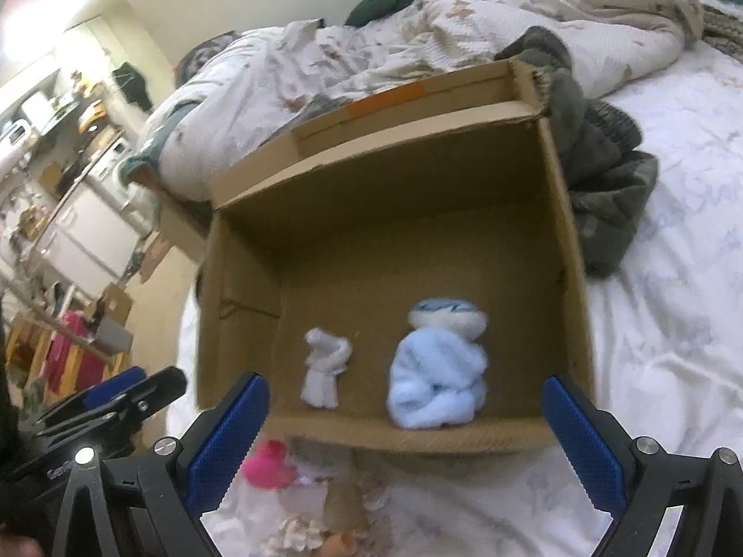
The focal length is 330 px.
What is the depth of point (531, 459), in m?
0.199
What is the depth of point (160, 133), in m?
0.469
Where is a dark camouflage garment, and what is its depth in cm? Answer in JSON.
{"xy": [605, 168], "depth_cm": 23.9}
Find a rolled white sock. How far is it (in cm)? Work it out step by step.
Location: (325, 367)
Opposite edges: (306, 367), (345, 370)
Size in pixels = √((345 - 306)² + (370 - 367)²) = 39 px
True size ≈ 3.5 cm
Depth = focal length · true size / size in pixels = 330 · 3.5 / 39 = 29.6 cm
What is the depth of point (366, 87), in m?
0.531
